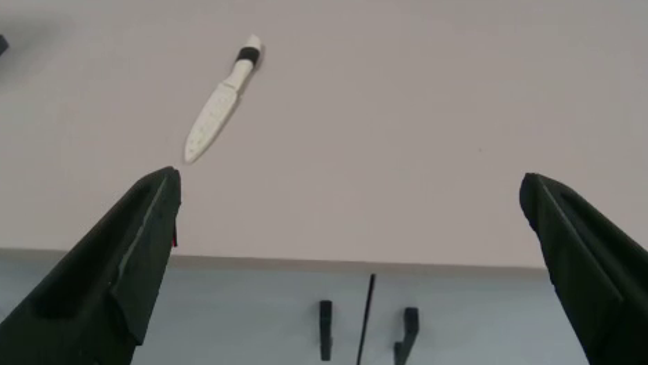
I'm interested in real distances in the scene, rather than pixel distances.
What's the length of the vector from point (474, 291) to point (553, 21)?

about 432 mm

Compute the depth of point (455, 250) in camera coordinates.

about 374 mm

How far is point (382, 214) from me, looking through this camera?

about 400 mm

